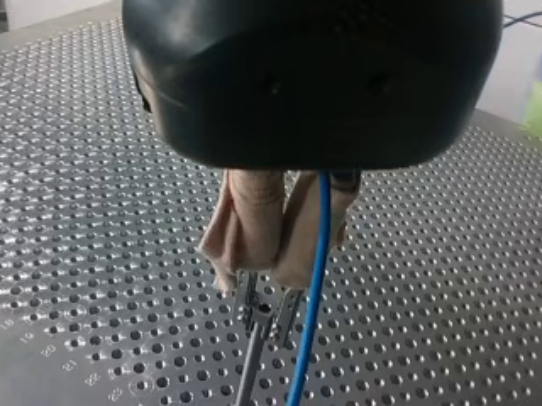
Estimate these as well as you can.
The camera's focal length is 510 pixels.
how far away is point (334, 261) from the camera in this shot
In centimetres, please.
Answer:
about 47.9 cm
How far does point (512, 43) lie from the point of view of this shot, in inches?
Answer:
about 42.3 in
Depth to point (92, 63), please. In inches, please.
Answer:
about 28.1 in
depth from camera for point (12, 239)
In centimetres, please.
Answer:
about 43.3 cm
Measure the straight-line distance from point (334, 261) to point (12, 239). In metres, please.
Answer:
about 0.284 m
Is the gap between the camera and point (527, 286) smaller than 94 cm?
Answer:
yes
